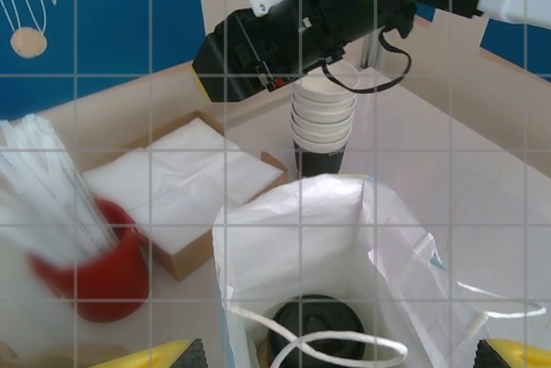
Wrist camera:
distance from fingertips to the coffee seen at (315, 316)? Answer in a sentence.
The fingertips are 299 millimetres from the coffee seen at (315, 316).
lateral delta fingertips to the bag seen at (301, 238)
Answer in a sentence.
It comes to 29 millimetres left.
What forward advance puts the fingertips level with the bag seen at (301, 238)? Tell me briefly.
Roughly 228 millimetres ahead of the tips.
